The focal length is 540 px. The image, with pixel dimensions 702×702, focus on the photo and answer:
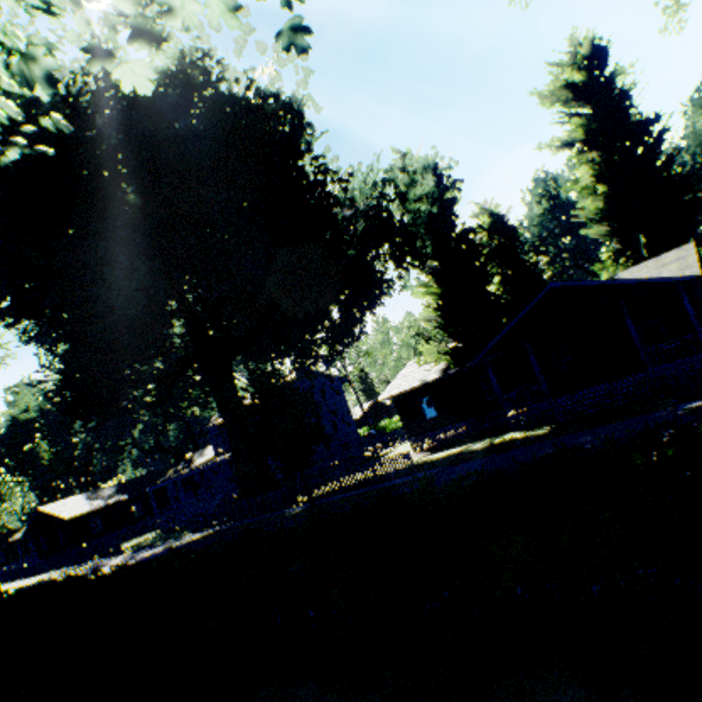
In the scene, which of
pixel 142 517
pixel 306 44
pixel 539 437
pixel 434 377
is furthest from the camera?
pixel 142 517

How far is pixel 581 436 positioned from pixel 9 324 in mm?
32940

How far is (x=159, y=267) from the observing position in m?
29.0

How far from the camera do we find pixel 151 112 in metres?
26.9

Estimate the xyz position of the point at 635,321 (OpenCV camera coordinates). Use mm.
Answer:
(15852, -1610, 29763)

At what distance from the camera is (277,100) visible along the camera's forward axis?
26.3 meters

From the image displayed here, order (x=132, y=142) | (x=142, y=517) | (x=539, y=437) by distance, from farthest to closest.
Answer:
(x=142, y=517), (x=132, y=142), (x=539, y=437)

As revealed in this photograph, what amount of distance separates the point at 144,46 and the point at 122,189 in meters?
22.9

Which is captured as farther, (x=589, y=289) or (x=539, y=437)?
(x=589, y=289)

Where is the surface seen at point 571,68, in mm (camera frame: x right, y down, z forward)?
(16306, -20826, 39847)

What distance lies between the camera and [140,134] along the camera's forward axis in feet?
87.8

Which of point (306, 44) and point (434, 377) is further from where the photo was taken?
point (434, 377)

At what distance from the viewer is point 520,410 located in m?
28.9

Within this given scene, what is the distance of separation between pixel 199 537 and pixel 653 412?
2663 centimetres

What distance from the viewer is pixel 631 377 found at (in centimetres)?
2552

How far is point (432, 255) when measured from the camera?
3661 cm

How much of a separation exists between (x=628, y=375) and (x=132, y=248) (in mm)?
27373

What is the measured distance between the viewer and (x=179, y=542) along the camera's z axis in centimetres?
3522

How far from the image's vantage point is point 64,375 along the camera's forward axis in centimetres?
3731

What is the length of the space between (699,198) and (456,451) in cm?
2568

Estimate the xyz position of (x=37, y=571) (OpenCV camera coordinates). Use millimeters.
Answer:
(-31366, 22177, 54555)

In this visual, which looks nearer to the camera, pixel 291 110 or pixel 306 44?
pixel 306 44

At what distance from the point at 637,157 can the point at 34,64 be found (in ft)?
134
